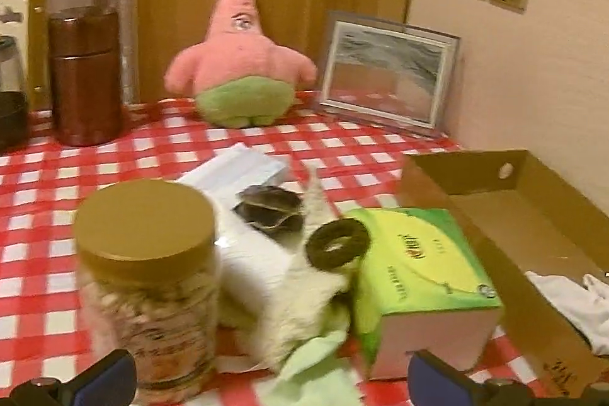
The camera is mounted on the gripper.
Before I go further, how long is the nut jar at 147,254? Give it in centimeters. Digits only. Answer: 16.1
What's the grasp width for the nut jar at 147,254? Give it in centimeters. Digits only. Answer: 9.1
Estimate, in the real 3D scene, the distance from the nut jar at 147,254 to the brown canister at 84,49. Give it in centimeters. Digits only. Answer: 45.8
